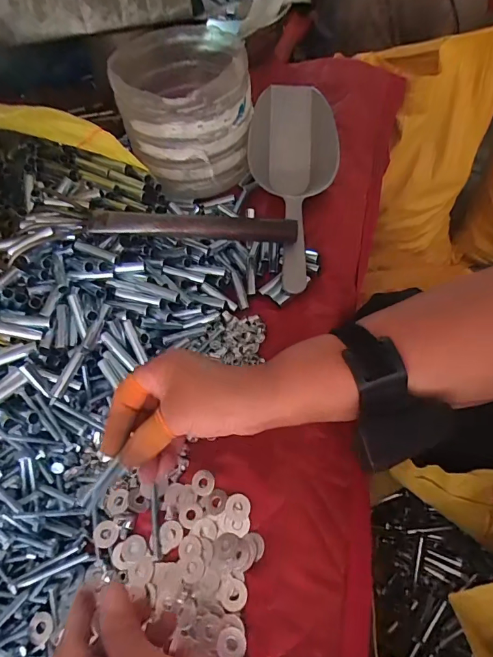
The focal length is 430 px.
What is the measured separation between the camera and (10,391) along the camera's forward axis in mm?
391

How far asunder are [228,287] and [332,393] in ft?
0.700

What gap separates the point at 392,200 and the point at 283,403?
0.638 m

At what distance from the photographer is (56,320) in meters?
0.422

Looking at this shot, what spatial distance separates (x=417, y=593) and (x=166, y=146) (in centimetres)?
56.0

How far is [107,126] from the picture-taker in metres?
0.721

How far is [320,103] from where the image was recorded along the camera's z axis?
53.1 centimetres

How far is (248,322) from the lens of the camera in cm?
45.0

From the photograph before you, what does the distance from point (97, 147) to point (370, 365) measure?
0.379 m

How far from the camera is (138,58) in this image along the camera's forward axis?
515mm

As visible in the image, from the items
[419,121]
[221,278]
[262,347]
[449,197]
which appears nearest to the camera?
[262,347]

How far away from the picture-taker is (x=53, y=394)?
0.400m

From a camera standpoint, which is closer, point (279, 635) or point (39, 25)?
point (279, 635)

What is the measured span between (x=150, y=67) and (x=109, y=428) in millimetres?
447

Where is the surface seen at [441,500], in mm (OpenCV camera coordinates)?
(177, 156, 385)

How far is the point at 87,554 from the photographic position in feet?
1.188

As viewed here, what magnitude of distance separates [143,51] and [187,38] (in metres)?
0.055

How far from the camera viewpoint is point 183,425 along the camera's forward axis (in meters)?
0.296

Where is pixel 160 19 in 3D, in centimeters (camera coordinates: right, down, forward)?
(-11.5, -41.2, 56.7)

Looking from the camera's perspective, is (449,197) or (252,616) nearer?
(252,616)

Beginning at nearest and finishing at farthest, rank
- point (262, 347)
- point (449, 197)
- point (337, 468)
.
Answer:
1. point (337, 468)
2. point (262, 347)
3. point (449, 197)

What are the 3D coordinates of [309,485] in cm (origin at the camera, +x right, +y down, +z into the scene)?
(5.2, 13.1, 35.5)

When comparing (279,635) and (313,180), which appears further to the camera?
(313,180)
